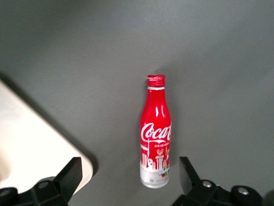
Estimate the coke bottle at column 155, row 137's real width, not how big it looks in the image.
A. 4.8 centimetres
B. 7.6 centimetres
A. 4.8 centimetres
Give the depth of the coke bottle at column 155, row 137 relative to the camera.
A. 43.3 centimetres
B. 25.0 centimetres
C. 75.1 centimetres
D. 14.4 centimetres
B. 25.0 centimetres
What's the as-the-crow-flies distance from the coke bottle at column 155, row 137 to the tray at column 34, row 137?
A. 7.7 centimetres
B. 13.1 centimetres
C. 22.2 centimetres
C. 22.2 centimetres
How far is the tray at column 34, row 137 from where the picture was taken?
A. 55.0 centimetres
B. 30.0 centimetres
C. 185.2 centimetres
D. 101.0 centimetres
B. 30.0 centimetres
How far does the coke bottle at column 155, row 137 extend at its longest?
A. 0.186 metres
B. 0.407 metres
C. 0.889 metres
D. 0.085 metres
A. 0.186 metres
